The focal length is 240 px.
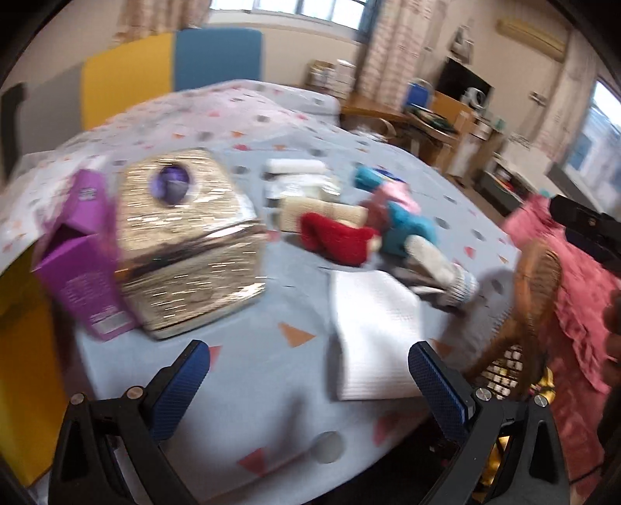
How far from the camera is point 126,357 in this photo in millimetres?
168

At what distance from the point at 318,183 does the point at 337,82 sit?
929 millimetres

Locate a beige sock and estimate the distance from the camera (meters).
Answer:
(322, 212), 0.294 meters

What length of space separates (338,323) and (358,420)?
0.099 meters

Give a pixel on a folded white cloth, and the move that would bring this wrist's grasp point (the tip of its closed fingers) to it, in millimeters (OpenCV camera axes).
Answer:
[371, 332], offset (64, 27, 100)

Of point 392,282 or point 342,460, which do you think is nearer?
point 342,460

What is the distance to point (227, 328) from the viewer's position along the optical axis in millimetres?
212

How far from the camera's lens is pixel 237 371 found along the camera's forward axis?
190 mm

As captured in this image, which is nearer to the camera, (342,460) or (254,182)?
(342,460)

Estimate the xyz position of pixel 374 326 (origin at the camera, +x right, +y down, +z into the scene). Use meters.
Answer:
(0.069, 0.057, 0.236)

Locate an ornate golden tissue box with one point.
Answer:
(186, 237)

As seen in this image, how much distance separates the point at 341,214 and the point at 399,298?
0.126 m

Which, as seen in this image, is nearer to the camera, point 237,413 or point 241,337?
point 237,413

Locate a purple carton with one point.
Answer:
[82,256]

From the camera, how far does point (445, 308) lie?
0.272 metres

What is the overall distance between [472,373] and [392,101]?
1.625m

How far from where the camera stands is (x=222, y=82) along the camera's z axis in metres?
0.611

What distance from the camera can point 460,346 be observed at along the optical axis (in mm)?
238

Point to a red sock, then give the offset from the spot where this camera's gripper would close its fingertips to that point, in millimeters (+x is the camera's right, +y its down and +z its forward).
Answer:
(334, 239), offset (30, -71, 141)

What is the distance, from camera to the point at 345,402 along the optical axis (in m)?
0.187

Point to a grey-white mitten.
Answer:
(439, 268)

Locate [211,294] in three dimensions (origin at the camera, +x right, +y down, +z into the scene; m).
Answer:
(-0.077, 0.018, 0.177)

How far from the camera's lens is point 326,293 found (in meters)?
0.260
